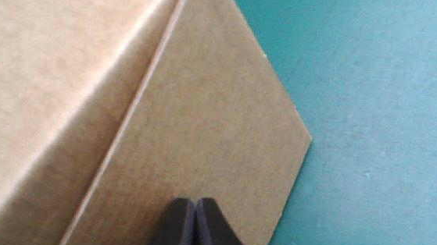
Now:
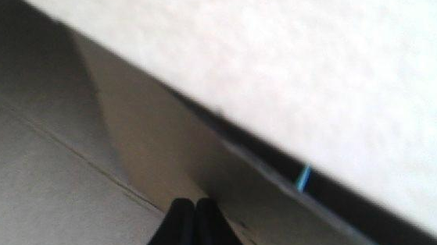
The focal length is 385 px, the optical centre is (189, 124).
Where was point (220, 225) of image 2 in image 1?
on the gripper
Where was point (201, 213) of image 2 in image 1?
on the gripper
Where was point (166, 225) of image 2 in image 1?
on the gripper
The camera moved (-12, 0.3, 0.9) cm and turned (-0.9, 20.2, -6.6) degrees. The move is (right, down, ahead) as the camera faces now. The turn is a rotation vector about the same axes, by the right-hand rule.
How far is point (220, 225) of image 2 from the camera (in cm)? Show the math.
Match in image 1: it moves with the camera, so can't triangulate
Depth by eye ≈ 9.9 cm
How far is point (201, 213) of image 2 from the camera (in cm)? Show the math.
Match in image 1: it moves with the camera, so can't triangulate
Depth by eye ≈ 10.6 cm
